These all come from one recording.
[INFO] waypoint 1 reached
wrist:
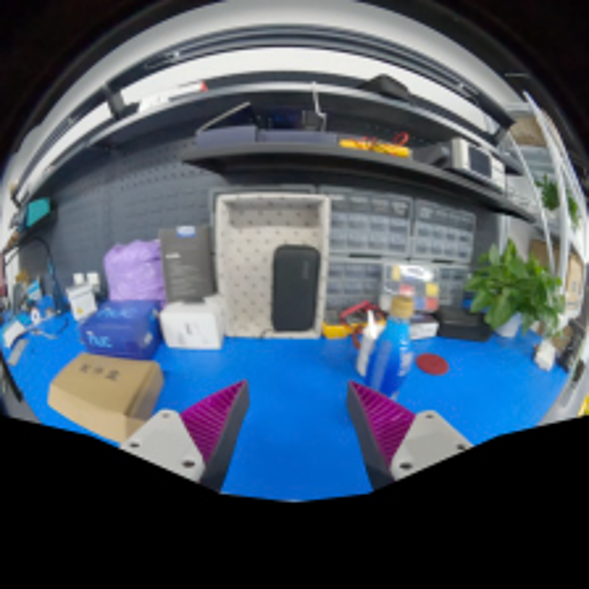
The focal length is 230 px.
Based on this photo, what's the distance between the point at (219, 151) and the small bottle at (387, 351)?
Close to 463 mm.
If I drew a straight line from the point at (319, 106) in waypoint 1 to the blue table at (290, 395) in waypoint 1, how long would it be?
About 776 mm.
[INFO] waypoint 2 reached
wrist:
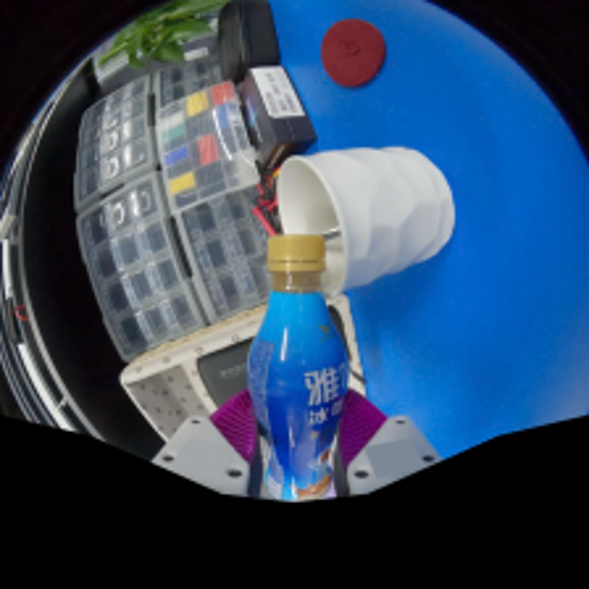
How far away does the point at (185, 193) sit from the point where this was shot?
Approximately 267 mm.
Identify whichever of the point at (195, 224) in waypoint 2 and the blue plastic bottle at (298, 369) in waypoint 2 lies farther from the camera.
The point at (195, 224) in waypoint 2 is the more distant one.
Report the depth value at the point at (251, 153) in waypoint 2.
Roughly 263 mm from the viewpoint.
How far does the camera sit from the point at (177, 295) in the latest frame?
I'd say 326 mm.
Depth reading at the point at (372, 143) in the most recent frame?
About 156 mm from the camera.
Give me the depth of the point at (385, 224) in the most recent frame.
Roughly 96 mm.
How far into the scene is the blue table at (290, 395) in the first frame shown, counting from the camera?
391 mm or so.
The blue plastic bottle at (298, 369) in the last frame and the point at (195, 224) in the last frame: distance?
About 307 mm.
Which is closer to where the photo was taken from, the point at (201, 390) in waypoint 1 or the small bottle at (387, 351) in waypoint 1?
The small bottle at (387, 351) in waypoint 1 is closer to the camera.
